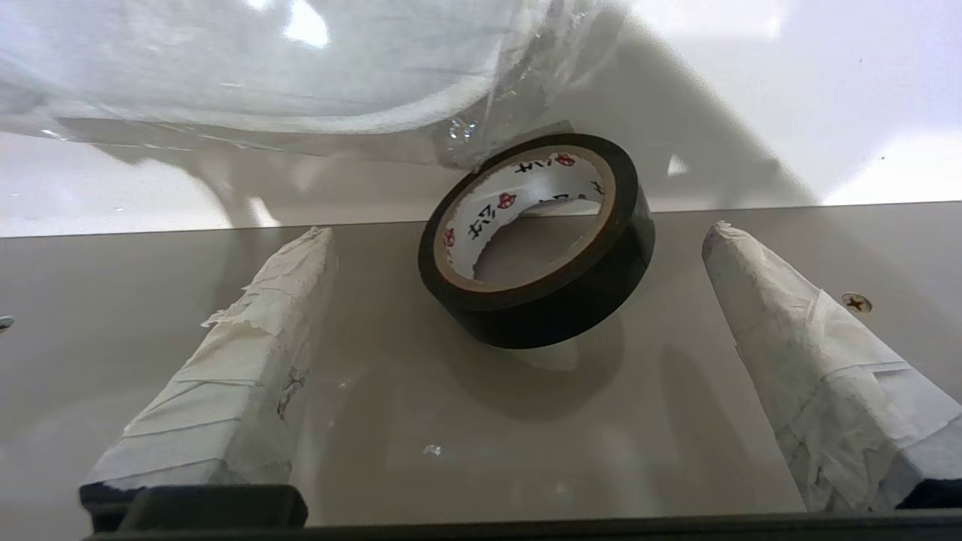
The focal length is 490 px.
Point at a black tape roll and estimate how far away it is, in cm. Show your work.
Pixel: (522, 316)
Endpoints: (434, 296), (642, 192)
Apparent size = sqrt((642 - 434)**2 + (296 - 192)**2) = 233 px
Physical size ~ 6.5 cm
Distance from the camera = focal length * physical size / apparent size = 490 * 6.5 / 233 = 13.7 cm
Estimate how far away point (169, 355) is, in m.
0.159
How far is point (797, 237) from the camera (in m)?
0.173
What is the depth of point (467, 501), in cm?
12.3
